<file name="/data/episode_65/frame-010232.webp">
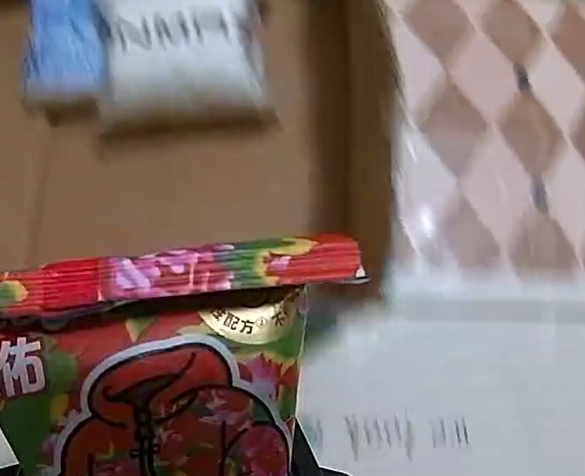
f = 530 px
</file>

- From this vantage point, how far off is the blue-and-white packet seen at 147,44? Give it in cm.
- 28 cm
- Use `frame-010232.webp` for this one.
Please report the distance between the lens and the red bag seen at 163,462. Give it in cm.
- 8 cm
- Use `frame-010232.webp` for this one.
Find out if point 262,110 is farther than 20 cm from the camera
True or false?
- True
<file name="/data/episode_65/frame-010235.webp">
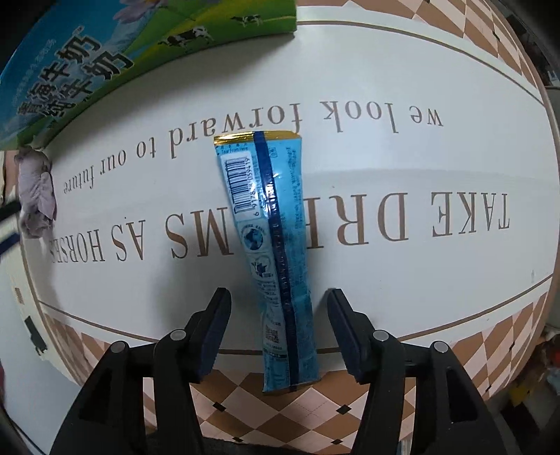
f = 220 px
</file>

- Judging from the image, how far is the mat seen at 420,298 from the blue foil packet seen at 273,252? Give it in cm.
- 9 cm
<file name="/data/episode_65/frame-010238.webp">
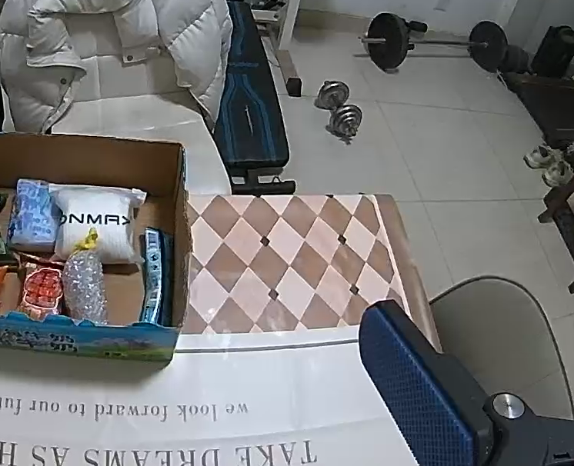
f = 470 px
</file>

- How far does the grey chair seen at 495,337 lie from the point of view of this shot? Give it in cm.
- 59 cm
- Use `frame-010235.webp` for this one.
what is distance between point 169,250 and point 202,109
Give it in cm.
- 8 cm
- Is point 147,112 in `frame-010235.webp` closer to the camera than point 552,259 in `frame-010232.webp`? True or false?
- True
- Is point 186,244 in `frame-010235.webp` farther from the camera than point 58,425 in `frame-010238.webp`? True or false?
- False
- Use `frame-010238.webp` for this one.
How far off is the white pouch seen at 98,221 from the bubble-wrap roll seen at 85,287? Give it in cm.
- 9 cm
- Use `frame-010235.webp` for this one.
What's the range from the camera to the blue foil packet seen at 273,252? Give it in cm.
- 10 cm
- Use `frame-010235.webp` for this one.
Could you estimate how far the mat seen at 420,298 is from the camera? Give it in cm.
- 11 cm
